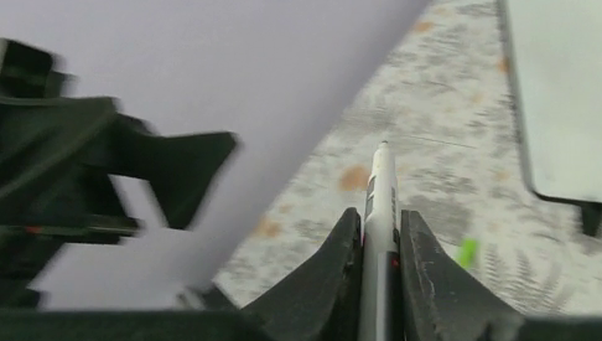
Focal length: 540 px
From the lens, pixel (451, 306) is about 3.1 in away.
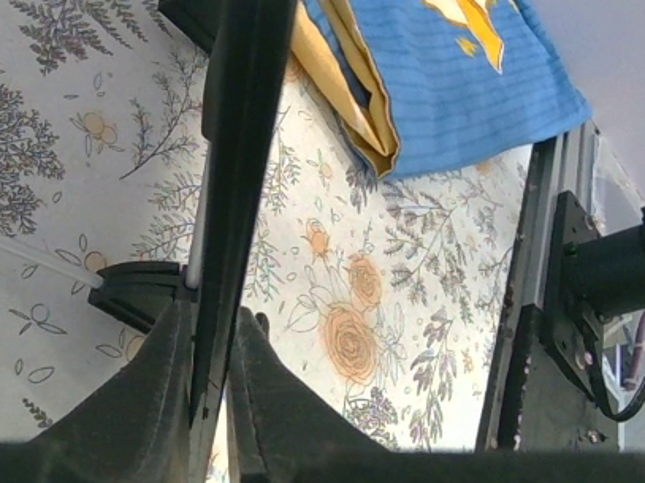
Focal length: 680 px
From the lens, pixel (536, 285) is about 20.9 in away.
